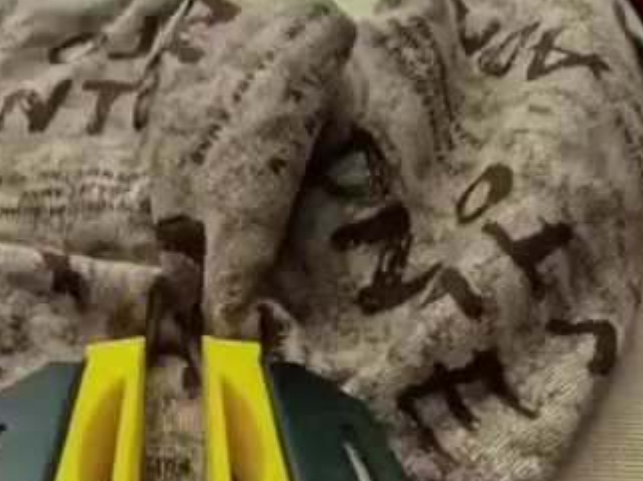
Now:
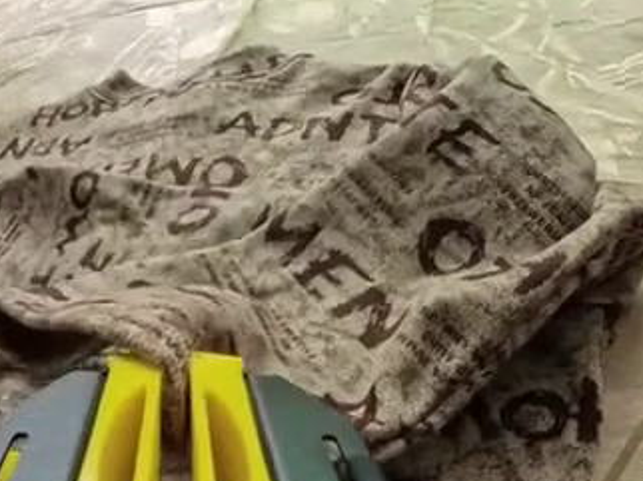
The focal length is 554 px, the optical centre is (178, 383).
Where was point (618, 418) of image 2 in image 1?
out of view
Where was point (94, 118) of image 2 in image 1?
out of view
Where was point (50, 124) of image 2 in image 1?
out of view
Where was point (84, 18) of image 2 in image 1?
out of view
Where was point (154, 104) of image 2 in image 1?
out of view
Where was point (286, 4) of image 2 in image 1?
out of view
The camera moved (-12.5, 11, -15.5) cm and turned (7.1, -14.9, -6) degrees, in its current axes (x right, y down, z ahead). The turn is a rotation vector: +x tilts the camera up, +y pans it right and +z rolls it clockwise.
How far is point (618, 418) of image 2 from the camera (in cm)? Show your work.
Match in image 1: out of view, so can't triangulate
Estimated depth: about 26.0 cm
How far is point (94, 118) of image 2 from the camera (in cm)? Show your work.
Match in image 1: out of view, so can't triangulate
Estimated depth: about 60.1 cm
